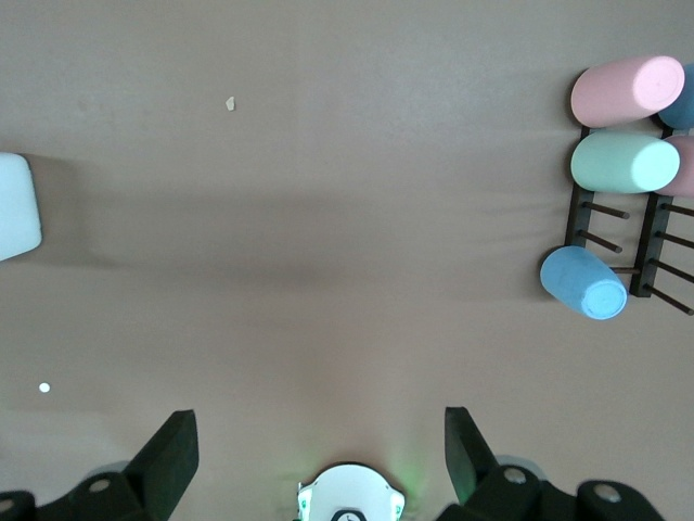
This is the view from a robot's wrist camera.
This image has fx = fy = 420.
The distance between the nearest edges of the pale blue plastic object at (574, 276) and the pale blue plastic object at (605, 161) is 7.7 cm.
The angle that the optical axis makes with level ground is 73°.
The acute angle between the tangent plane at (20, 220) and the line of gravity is 3°.
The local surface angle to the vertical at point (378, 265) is 90°.
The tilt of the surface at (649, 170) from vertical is 85°.
